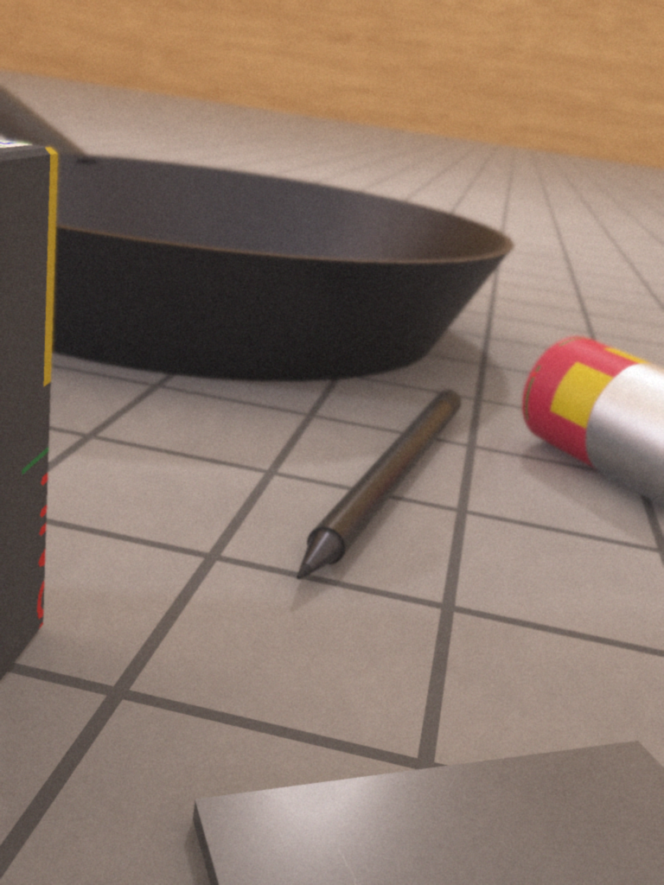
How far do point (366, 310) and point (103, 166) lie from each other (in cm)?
22.5

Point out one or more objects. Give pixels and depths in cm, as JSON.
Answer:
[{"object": "pen", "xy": [376, 486], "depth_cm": 21.5}]

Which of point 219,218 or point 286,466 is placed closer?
point 286,466

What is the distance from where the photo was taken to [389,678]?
0.519 feet

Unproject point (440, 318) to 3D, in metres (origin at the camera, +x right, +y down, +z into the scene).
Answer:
(0.038, -0.043, 0.327)

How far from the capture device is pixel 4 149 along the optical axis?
4.67 inches

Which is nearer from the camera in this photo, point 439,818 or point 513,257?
point 439,818

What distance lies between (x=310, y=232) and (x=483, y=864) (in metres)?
0.39

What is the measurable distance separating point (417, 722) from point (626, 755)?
3.2 cm

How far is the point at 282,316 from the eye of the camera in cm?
28.2

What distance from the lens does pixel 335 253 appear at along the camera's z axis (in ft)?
1.51

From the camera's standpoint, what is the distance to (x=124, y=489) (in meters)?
0.21

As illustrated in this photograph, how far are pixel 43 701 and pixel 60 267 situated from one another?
0.16 metres

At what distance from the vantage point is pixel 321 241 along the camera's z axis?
0.47 m

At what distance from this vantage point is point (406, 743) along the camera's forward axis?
0.468 feet

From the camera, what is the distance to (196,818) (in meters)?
0.12

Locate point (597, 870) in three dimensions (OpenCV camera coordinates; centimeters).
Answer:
(3.4, 5.4, 11.9)

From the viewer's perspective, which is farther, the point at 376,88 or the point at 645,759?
the point at 376,88
